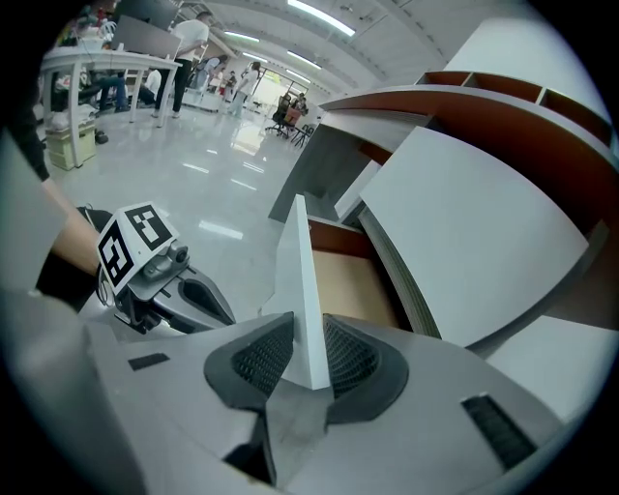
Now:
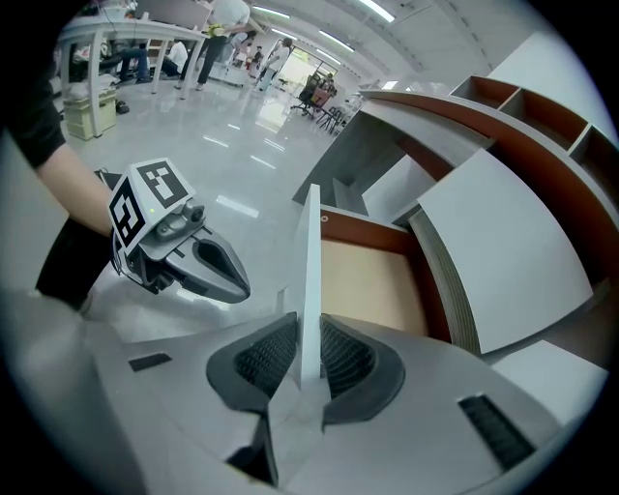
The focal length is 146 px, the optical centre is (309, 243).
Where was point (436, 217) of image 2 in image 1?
[376, 208]
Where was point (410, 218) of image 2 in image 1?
[359, 217]
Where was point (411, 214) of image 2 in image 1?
[358, 211]
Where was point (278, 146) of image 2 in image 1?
[256, 168]
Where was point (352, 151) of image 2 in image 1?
[320, 164]
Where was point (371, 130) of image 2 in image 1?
[335, 140]
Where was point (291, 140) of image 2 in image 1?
[269, 161]
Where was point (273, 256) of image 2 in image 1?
[252, 275]
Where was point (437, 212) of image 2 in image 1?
[377, 203]
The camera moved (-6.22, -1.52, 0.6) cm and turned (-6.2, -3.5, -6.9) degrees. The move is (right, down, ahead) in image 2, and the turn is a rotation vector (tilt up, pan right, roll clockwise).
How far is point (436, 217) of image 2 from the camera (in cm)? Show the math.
Match in image 1: (376, 208)
Lens distortion: too large to triangulate
Depth by eye: about 14.6 cm
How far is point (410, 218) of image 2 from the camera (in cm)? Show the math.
Match in image 1: (359, 217)
Lens distortion: too large to triangulate
Depth by eye: about 20.7 cm
